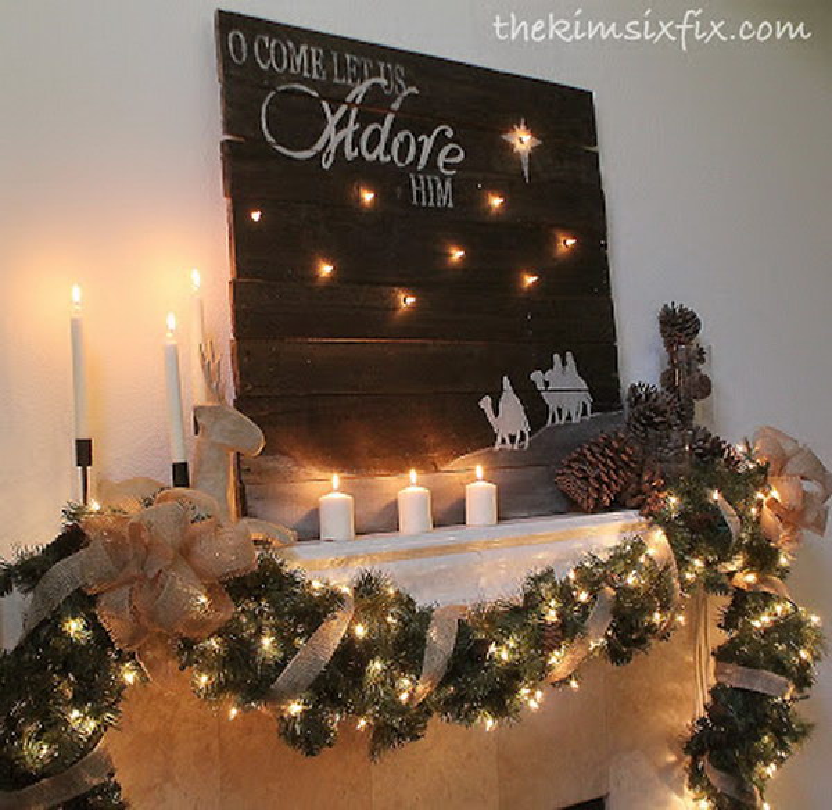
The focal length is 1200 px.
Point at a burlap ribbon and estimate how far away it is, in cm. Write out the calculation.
Pixel: (154, 570)
Endpoints: (32, 601), (251, 545)
Span in pixels = sqrt((251 - 32)**2 + (601 - 545)**2) = 226 px
True span ~ 33.2 cm
Depth = focal length * true span / span in pixels = 1200 * 33.2 / 226 = 176.3 cm
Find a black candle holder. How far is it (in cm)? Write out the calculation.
Pixel: (83, 466)
Endpoints: (83, 438), (85, 505)
Span in pixels = sqrt((85 - 83)**2 + (505 - 438)**2) = 67 px
True span ~ 10.9 cm
Depth = focal length * true span / span in pixels = 1200 * 10.9 / 67 = 195.2 cm
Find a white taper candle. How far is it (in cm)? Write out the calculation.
Pixel: (79, 368)
Endpoints: (75, 285), (82, 437)
Span in pixels = sqrt((82 - 75)**2 + (437 - 285)**2) = 152 px
True span ~ 25.2 cm
Depth = focal length * true span / span in pixels = 1200 * 25.2 / 152 = 198.9 cm
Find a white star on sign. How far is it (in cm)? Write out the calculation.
Pixel: (522, 143)
Endpoints: (520, 119), (527, 182)
Span in pixels = sqrt((527 - 520)**2 + (182 - 119)**2) = 63 px
True span ~ 13.4 cm
Depth = focal length * true span / span in pixels = 1200 * 13.4 / 63 = 255.2 cm
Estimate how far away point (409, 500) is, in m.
2.21
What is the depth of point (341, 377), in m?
2.29
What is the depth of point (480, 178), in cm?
248.3
